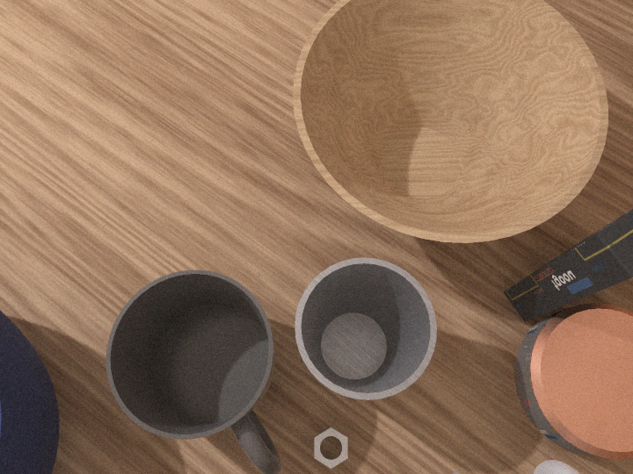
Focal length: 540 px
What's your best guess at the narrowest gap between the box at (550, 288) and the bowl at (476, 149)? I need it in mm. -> 18 mm.
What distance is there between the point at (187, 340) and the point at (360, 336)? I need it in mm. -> 106 mm.
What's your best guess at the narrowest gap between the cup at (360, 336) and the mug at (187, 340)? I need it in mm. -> 13 mm.
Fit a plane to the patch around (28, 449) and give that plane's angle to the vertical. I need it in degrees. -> 7 deg.
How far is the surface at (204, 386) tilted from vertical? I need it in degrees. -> 90 deg.
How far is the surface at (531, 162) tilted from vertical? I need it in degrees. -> 32 deg.
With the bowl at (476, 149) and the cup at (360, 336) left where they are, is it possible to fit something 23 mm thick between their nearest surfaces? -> No.
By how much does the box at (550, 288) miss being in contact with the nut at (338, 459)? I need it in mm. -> 133 mm.
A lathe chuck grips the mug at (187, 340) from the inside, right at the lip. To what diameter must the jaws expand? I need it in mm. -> 78 mm.
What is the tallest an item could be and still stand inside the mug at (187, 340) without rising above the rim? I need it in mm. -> 64 mm.
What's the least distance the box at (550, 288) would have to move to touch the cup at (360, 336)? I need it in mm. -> 69 mm.
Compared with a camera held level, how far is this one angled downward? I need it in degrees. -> 72 deg.
